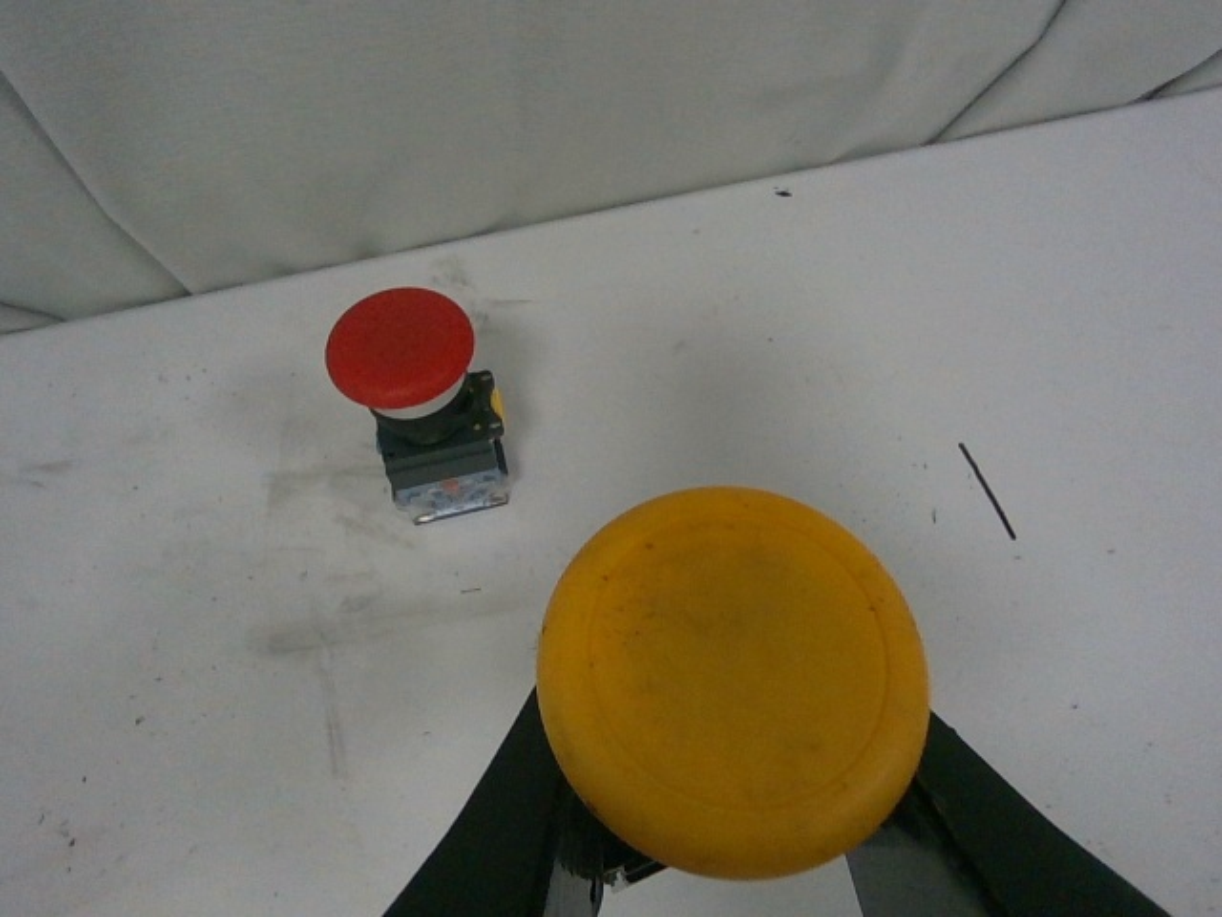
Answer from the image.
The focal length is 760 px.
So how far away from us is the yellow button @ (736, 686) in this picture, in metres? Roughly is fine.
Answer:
Depth: 0.07 m.
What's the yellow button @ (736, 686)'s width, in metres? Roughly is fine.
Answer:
Around 0.04 m, I'd say.
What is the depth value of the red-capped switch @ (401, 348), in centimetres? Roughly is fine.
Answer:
Roughly 20 cm from the viewpoint.
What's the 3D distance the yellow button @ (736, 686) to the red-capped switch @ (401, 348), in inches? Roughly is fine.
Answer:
Close to 6 in.
